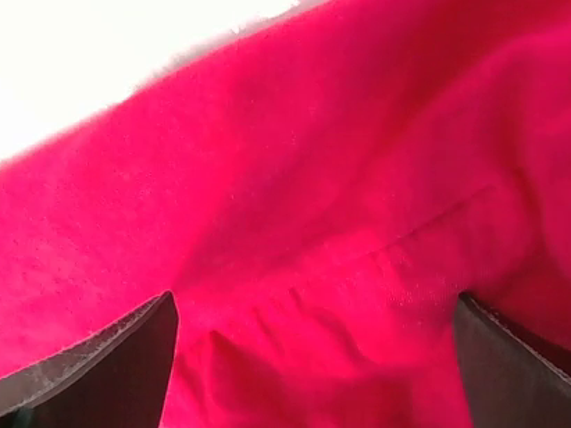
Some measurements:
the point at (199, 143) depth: 14.8 cm.
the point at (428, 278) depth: 14.0 cm.
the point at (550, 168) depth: 12.2 cm.
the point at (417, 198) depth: 13.5 cm.
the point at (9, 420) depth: 7.2 cm.
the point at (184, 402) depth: 17.6 cm.
